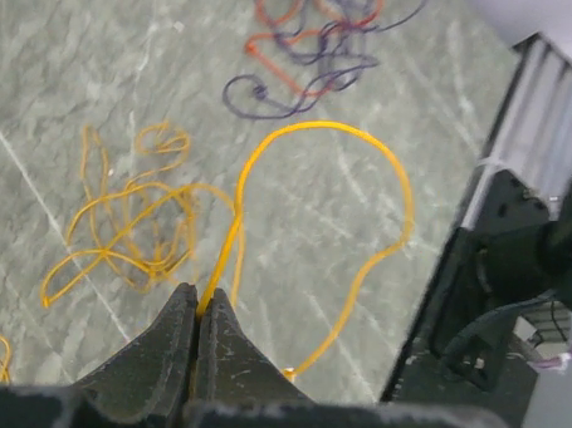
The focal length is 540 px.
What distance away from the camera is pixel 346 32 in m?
0.486

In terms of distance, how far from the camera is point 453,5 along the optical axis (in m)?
0.571

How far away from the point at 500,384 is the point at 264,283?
8.89 inches

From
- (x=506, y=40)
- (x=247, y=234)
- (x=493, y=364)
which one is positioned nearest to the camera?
(x=247, y=234)

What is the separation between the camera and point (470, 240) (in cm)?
48.5

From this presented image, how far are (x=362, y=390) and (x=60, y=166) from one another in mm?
262

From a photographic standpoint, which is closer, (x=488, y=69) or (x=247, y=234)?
(x=247, y=234)

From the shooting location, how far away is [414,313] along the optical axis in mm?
441

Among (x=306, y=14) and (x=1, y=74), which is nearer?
(x=1, y=74)

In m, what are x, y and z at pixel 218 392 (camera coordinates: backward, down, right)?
(-0.078, 0.026, -0.010)

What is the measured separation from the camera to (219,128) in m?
0.396

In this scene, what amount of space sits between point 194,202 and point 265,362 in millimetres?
287

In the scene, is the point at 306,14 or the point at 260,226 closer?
the point at 260,226

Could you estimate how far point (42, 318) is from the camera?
0.991 ft

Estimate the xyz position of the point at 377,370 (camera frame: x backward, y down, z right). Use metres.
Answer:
(-0.410, 0.117, 0.067)

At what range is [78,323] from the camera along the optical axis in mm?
311

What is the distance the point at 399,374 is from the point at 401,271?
0.081m

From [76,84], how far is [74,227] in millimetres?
98

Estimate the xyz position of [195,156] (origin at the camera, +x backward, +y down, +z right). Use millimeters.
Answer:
(-381, -41, -65)

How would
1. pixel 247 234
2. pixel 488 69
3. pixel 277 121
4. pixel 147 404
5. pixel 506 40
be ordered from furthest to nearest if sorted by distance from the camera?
pixel 506 40 → pixel 488 69 → pixel 277 121 → pixel 247 234 → pixel 147 404

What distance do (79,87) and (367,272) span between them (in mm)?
250

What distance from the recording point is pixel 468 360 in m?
0.442

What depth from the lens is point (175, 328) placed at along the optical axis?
0.106 m
